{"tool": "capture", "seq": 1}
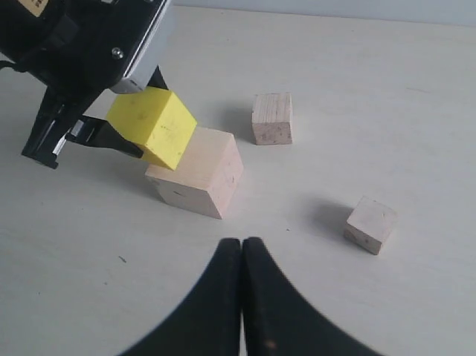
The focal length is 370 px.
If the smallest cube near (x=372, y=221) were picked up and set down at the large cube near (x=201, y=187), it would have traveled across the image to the left.
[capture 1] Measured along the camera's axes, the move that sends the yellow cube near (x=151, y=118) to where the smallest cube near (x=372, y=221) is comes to 21.6 cm to the right, 9.9 cm down and 5.5 cm forward.
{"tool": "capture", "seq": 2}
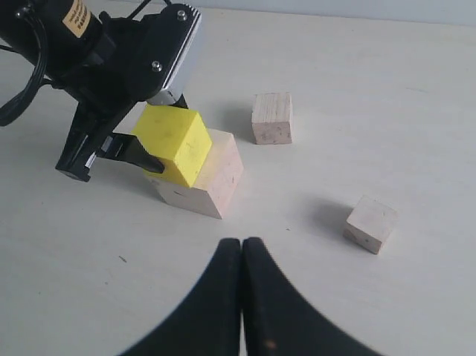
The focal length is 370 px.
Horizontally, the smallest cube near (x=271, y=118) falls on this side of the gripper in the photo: right
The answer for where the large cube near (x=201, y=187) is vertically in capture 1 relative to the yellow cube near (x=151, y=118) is down.
